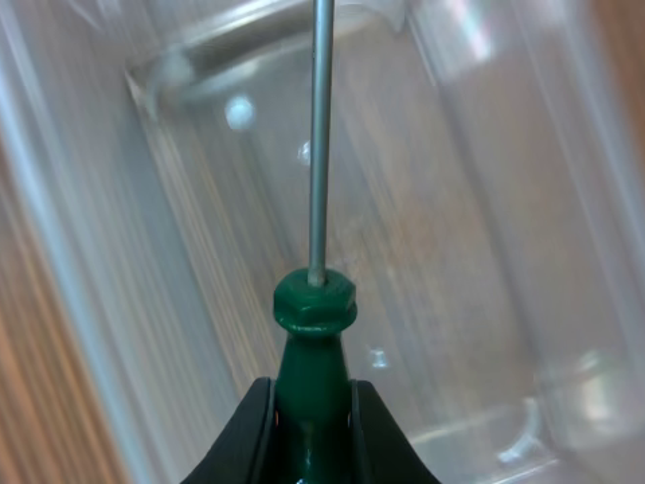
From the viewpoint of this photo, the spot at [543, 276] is 23.9 cm away.
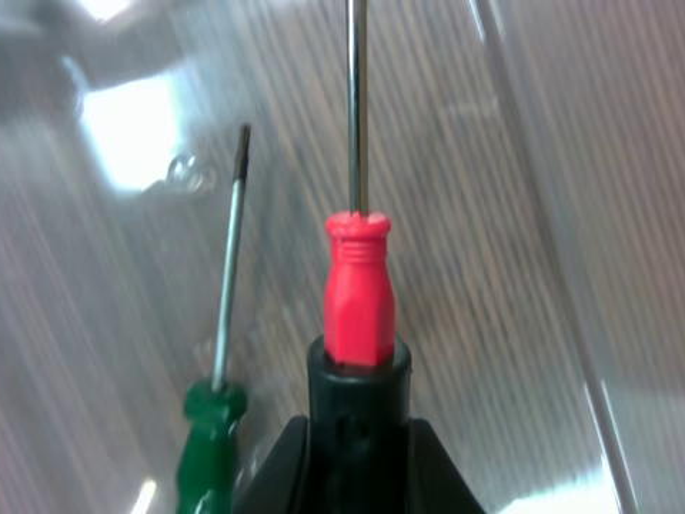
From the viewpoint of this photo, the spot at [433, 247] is 11.1 cm away.
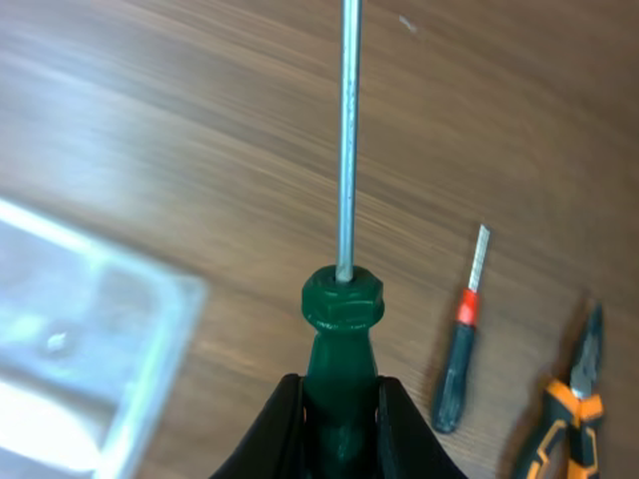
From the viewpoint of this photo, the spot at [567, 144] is 31.1 cm away.
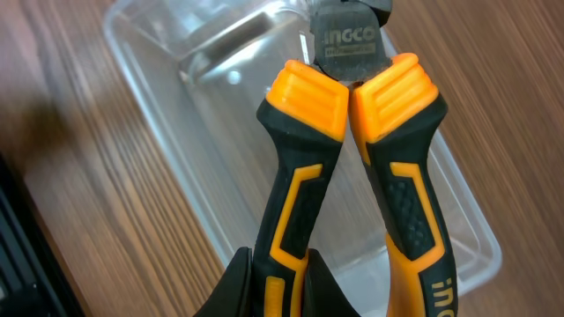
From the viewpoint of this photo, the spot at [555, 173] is 28.8 cm away.
